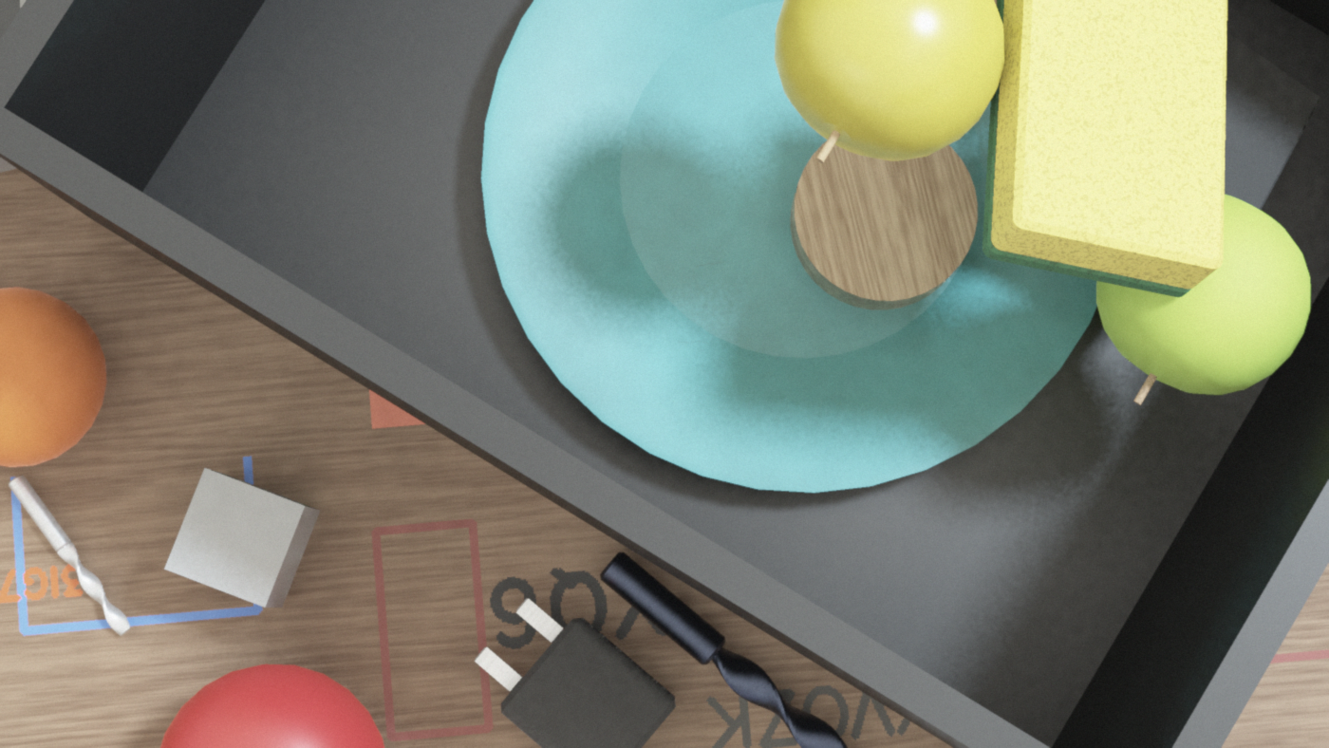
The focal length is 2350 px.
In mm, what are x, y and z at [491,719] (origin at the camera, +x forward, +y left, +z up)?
(825, 61, -121)

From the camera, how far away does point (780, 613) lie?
660 mm

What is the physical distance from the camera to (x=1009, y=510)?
0.829 metres

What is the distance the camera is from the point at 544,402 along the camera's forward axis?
32.78 inches

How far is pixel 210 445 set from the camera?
83.4 cm

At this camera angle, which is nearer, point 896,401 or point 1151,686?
point 1151,686

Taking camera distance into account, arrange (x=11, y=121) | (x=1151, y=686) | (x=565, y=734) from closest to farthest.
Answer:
(x=11, y=121), (x=1151, y=686), (x=565, y=734)

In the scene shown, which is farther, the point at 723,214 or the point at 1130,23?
the point at 723,214

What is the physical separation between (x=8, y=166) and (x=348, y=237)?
124 mm

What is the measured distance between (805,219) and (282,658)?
0.239 meters

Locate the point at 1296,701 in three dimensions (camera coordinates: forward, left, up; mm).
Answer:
(826, -222, -115)

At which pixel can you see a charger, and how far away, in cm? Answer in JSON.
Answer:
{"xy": [579, 689], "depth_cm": 80.2}

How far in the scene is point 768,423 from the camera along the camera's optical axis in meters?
0.820

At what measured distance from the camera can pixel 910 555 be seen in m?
0.828

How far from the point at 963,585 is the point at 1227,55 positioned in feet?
0.674

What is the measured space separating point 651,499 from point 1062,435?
147 mm

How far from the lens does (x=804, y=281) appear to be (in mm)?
833

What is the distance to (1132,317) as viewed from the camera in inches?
28.24
